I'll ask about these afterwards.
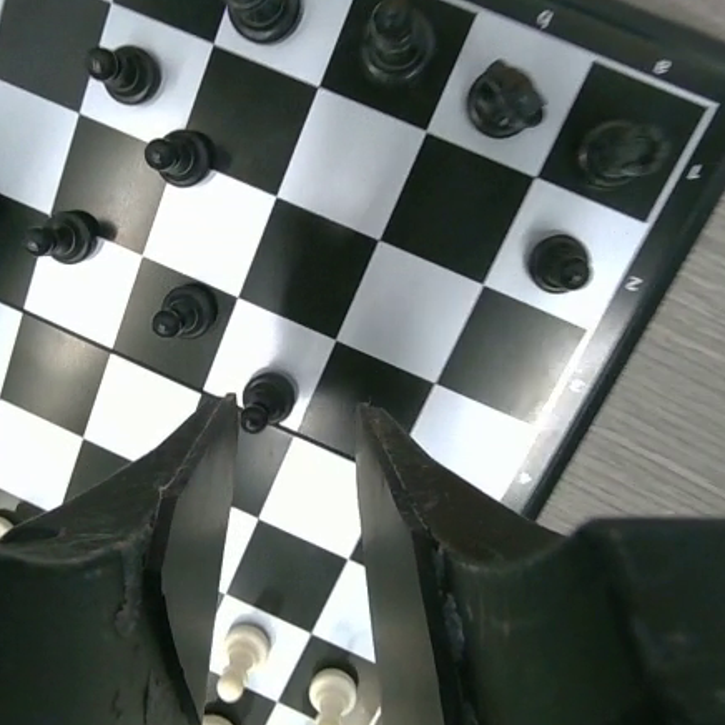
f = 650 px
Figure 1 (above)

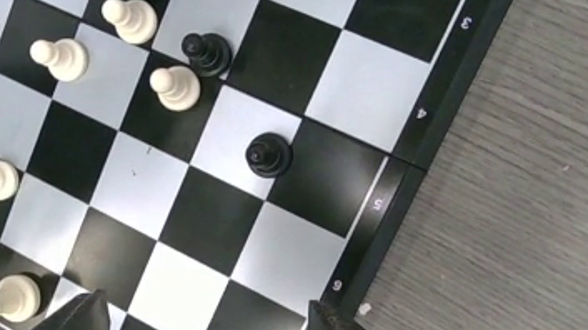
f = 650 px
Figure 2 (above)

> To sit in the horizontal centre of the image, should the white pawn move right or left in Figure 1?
right
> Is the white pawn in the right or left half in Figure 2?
left
